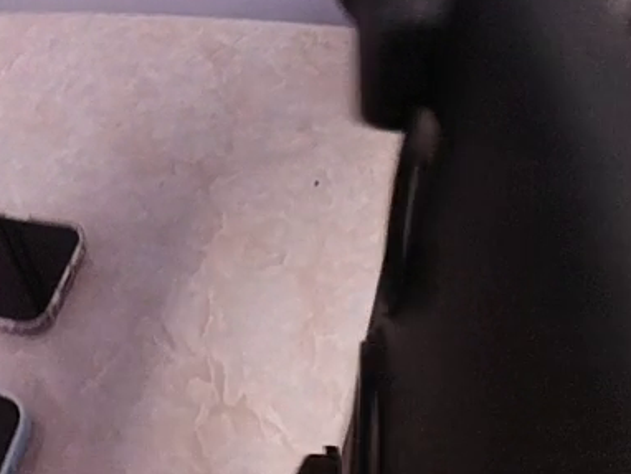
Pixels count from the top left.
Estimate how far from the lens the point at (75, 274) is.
31cm
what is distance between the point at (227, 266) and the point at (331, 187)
9cm
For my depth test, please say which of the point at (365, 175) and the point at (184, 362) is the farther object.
the point at (365, 175)
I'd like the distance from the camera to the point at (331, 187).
37cm
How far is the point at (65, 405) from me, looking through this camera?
25cm
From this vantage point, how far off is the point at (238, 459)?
24cm
